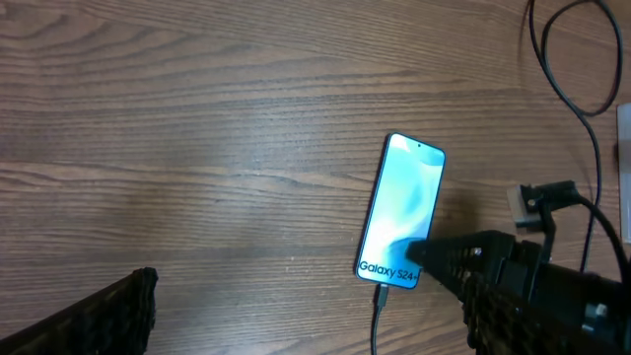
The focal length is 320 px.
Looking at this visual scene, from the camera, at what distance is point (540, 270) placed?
0.257 m

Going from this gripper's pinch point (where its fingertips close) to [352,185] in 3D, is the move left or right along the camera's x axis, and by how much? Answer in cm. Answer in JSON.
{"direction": "right", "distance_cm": 3.8}

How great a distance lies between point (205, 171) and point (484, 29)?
37.4 centimetres

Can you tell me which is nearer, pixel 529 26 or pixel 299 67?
pixel 299 67

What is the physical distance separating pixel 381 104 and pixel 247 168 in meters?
0.158

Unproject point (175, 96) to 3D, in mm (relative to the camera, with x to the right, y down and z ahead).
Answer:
(-124, -72, 281)

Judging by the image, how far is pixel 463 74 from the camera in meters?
0.384

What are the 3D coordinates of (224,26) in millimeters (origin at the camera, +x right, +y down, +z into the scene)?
(-85, -141, 296)

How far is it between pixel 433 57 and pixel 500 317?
13.69 inches

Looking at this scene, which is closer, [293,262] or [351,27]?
[293,262]

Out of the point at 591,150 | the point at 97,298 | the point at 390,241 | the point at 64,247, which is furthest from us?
the point at 591,150

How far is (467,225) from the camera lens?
379mm

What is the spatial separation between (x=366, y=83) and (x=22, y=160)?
309 millimetres

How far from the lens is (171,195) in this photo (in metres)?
0.278

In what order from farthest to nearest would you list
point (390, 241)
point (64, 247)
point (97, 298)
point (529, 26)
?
point (529, 26)
point (390, 241)
point (64, 247)
point (97, 298)

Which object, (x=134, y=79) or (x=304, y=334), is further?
(x=304, y=334)

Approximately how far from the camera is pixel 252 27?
305 millimetres

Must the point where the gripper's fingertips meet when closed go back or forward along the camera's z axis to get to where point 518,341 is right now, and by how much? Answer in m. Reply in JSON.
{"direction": "back", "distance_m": 0.018}

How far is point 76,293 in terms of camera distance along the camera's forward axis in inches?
9.99

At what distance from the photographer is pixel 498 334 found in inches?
3.32

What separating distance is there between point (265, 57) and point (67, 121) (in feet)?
0.575

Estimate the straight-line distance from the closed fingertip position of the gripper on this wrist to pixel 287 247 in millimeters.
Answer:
218

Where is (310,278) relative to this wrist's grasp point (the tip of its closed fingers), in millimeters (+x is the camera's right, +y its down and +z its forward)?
(-5, 65, 220)

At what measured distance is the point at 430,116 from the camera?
0.366m

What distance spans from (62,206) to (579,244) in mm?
600

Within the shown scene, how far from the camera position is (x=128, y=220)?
0.267m

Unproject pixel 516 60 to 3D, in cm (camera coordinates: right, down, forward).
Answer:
(25.9, -15.3, 41.2)
